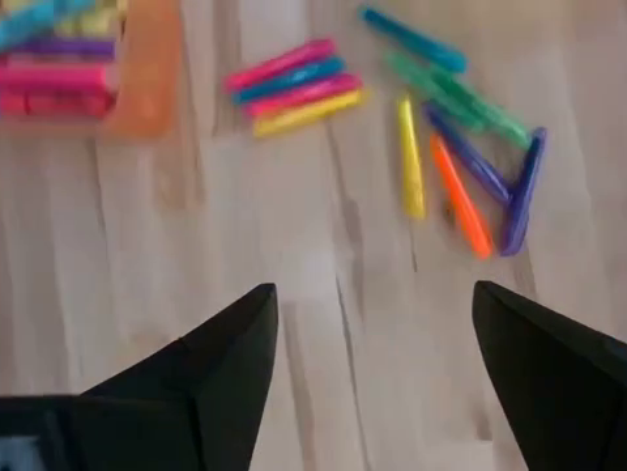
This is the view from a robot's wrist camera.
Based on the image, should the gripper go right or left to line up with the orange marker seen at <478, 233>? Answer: Right
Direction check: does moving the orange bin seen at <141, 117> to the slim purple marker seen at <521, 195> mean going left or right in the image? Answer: Right
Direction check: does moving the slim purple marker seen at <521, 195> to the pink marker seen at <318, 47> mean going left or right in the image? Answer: Left
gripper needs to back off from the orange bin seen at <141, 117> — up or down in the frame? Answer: Down
